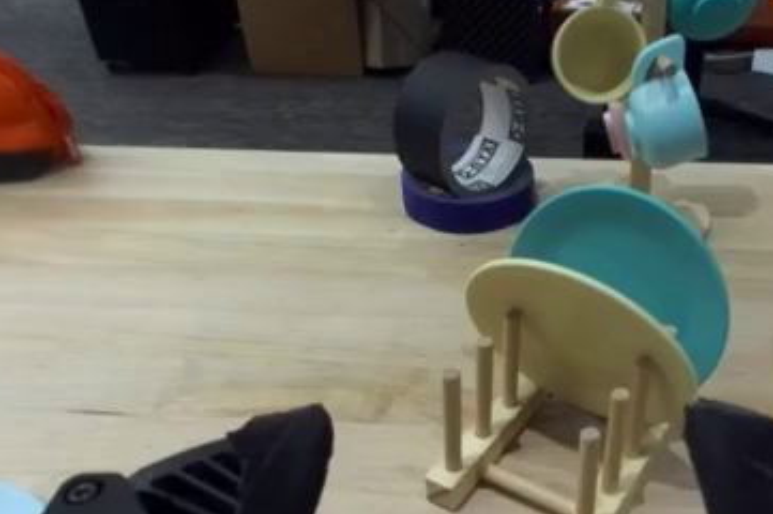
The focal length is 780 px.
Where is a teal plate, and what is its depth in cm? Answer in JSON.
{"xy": [607, 232], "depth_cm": 35.7}
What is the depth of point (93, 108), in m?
2.937
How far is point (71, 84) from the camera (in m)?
3.110
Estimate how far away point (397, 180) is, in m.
0.610
